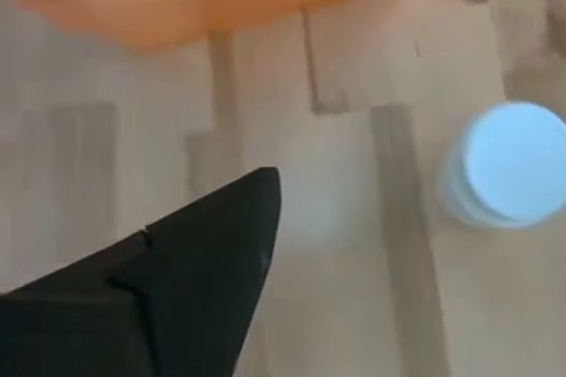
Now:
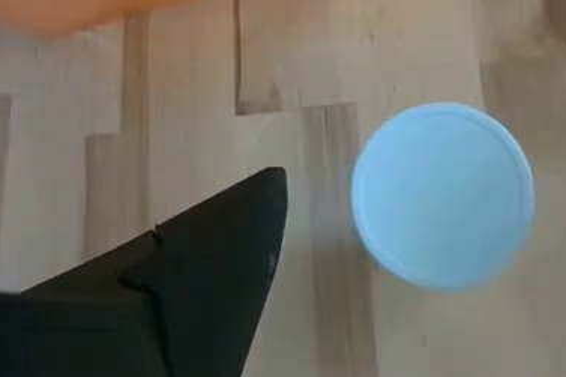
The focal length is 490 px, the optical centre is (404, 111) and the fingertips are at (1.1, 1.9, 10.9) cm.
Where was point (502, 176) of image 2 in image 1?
[556, 163]
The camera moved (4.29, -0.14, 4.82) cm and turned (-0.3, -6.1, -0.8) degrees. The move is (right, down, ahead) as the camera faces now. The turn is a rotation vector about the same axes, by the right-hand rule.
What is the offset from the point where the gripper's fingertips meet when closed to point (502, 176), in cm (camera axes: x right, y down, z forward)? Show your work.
In image 1: (556, 163)
Lens distortion: small
With the camera's turn undone = (556, 163) rotated by (0.3, 6.1, 0.8) degrees = (614, 165)
Parallax in x = 614 - 502 = 112 px
Pixels from centre = 614 - 404 = 210 px
Depth = (focal length * move right - pixels from centre * move ahead) / parallax = (490 * 4.29 - 210 * 4.82) / 112 = (2102.1 - 1012.2) / 112 = 1089.9 / 112 = 9.7 cm
Right of the camera = (x - centre x) * depth / focal length = (502 - 404) * 9.7 / 490 = 1.9 cm
Down from the camera = (y - centre y) * depth / focal length = (176 - 111) * 9.7 / 490 = 1.3 cm
Offset = (right, down, depth) - fingertips = (1.9, 1.3, 9.7) - (1.1, 1.9, 10.9) = (0.8, -0.6, -1.2) cm
Would closing now pinch that exact spot? yes
